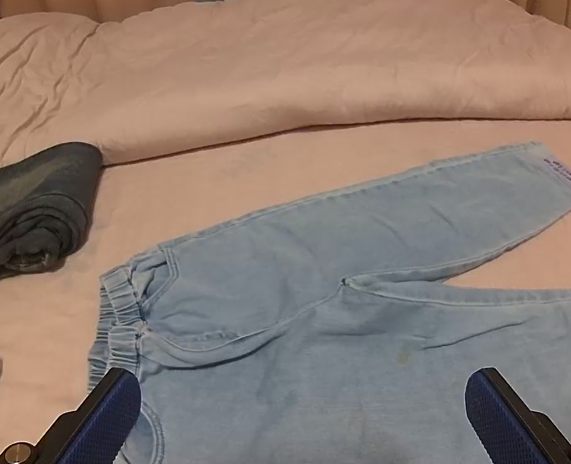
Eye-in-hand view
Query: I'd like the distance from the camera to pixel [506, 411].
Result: 7.7 cm.
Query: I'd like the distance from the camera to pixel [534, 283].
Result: 34.4 cm.
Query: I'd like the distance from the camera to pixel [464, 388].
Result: 28.1 cm.
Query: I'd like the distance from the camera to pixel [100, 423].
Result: 8.2 cm.
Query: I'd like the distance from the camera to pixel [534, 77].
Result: 53.9 cm.
